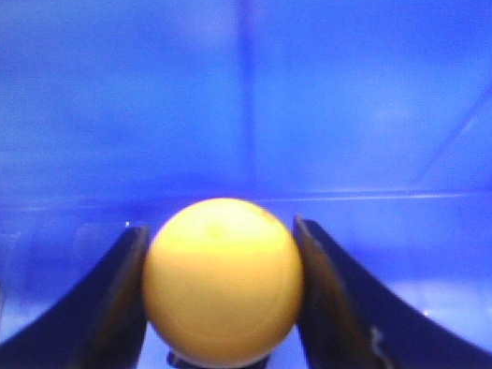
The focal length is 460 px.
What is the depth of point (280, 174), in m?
0.16
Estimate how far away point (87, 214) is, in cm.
18.7
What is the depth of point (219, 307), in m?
0.10
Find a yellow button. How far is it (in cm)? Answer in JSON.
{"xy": [222, 274], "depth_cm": 10.0}
